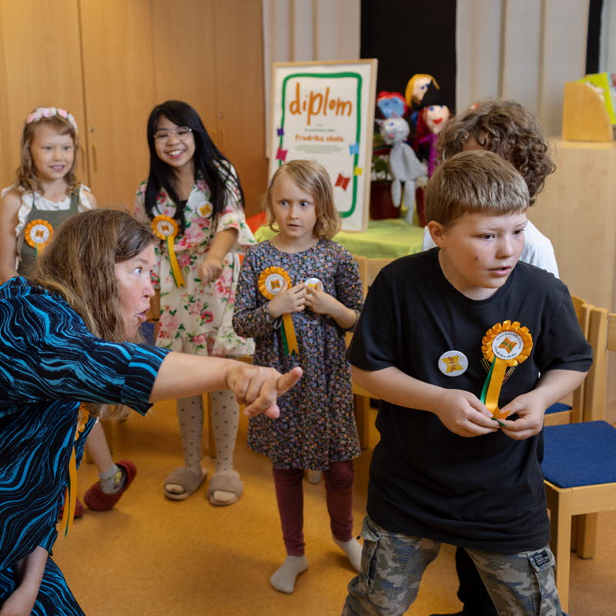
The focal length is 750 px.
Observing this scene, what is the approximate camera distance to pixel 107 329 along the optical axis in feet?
3.89

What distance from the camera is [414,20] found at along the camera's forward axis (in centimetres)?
419

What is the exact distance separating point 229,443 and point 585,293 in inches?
59.8

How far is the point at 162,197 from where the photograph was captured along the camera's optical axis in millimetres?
2602

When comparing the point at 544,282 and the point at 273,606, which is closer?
the point at 544,282

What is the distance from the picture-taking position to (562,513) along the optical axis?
1.80 metres

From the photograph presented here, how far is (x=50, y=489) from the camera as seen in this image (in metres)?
1.22

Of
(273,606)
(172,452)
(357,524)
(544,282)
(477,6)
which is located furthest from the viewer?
(477,6)

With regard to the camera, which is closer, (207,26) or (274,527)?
(274,527)

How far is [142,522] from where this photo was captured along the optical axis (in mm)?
2568

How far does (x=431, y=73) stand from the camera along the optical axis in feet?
13.8

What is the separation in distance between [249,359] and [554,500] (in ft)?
4.69

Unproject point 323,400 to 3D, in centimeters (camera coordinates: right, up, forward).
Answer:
(4, -26, 214)

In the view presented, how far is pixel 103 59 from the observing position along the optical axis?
12.8ft

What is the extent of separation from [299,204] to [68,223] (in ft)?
3.12

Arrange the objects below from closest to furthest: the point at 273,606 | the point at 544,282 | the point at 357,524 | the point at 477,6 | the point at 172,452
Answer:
1. the point at 544,282
2. the point at 273,606
3. the point at 357,524
4. the point at 172,452
5. the point at 477,6

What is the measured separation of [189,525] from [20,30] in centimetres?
247

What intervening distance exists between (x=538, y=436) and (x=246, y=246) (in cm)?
137

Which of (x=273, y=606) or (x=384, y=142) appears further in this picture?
(x=384, y=142)

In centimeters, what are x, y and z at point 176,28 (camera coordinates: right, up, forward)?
(-74, 156, 423)

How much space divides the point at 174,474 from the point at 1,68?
2096 mm

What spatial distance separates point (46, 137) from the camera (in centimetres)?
260

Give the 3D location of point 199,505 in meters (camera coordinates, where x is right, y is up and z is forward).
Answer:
(-0.39, -0.70, 2.67)
